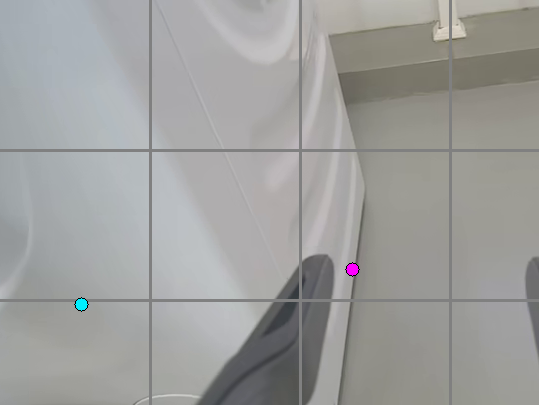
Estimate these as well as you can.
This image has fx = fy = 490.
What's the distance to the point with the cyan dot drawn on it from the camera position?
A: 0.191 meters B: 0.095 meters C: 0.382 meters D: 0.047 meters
C
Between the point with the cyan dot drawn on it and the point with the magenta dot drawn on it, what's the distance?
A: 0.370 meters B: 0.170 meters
A
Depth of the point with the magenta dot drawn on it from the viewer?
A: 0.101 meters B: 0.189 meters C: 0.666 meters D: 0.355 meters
C
